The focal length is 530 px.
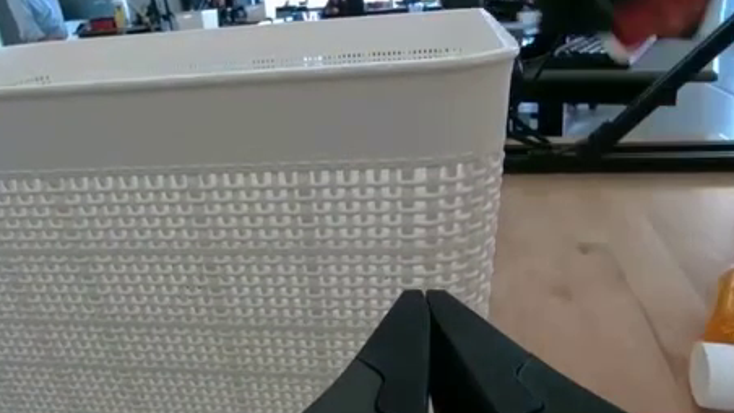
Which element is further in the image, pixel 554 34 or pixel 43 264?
pixel 554 34

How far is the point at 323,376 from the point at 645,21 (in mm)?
373

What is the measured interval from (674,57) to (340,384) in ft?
3.875

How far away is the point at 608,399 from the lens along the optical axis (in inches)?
12.92

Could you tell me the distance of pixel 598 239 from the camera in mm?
532

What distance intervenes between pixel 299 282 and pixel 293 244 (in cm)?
1.4

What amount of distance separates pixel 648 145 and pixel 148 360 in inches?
28.67

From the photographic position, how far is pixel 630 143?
730 mm

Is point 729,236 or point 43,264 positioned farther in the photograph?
point 729,236

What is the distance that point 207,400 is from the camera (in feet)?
0.648

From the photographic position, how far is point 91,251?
0.594 ft

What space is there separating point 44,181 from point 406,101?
12.0cm

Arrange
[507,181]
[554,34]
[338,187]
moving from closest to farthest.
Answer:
[338,187] → [554,34] → [507,181]

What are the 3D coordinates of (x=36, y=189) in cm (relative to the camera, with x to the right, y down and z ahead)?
(-10.8, -0.6, 17.2)

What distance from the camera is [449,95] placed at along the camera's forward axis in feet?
0.464

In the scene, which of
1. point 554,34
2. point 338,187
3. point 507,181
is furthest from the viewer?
point 507,181

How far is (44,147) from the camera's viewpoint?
16.6 cm

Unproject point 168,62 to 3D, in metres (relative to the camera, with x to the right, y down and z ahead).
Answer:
(-0.155, -0.112, 0.411)

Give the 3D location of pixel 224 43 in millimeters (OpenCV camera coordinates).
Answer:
(-107, -123, 399)

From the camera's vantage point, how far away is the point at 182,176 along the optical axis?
16.4 cm

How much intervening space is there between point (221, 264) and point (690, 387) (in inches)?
12.36

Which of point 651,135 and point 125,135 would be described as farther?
point 651,135

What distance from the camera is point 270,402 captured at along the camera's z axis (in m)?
0.193
